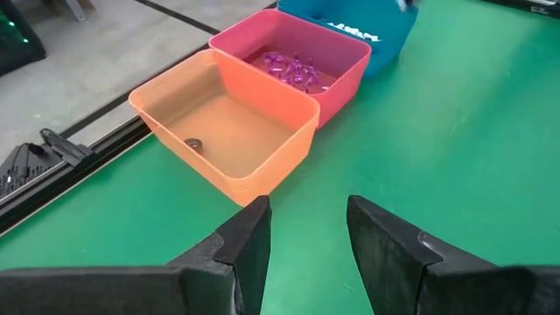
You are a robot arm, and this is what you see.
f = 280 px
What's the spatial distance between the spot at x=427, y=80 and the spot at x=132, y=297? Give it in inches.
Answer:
Approximately 19.1 inches.
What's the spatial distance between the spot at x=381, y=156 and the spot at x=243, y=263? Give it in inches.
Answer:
Approximately 12.3 inches.
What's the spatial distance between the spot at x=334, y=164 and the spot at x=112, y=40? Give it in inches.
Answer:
Approximately 94.5 inches.
